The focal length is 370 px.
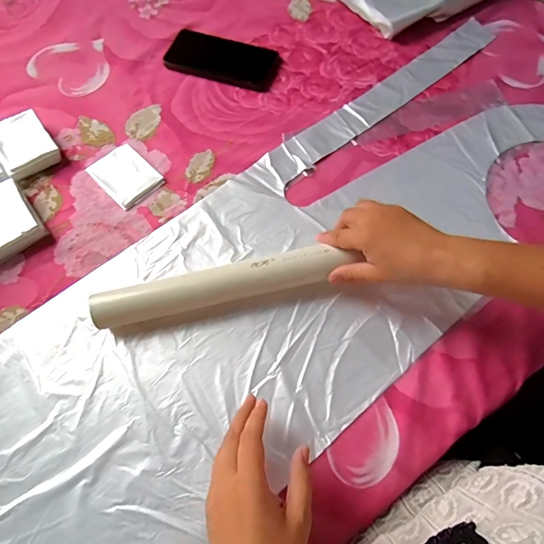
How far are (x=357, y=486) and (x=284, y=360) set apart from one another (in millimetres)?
131

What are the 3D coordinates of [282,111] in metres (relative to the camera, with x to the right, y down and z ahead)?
(0.014, -0.223, 0.509)

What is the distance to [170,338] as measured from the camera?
1.276ft

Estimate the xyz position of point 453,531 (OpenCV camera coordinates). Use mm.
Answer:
(120, 171, 241)

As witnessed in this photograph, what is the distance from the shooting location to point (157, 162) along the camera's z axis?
0.477 meters

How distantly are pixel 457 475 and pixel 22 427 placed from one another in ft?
1.390

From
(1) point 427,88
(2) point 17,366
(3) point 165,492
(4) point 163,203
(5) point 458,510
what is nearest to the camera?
(5) point 458,510

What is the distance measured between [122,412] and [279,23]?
23.29 inches

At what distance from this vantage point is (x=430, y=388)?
36.7 centimetres

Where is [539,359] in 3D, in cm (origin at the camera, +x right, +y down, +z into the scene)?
(27.6, 9.0, 37.7)

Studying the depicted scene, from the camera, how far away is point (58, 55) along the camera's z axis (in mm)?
551

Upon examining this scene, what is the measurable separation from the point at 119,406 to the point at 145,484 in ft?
0.250

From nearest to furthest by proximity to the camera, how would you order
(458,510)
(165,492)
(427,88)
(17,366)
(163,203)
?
(458,510)
(165,492)
(17,366)
(163,203)
(427,88)

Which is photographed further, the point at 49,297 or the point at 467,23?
the point at 467,23

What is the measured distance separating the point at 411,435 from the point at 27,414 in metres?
0.376

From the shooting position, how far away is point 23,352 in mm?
386

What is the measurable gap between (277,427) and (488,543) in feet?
0.608

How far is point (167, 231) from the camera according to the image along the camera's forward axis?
436 mm

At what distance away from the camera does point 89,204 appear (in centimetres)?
45.3

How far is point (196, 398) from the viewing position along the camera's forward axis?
36.8 centimetres

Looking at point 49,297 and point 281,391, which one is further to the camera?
point 49,297

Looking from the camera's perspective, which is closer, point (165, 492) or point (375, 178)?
point (165, 492)

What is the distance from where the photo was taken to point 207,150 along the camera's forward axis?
0.485 metres
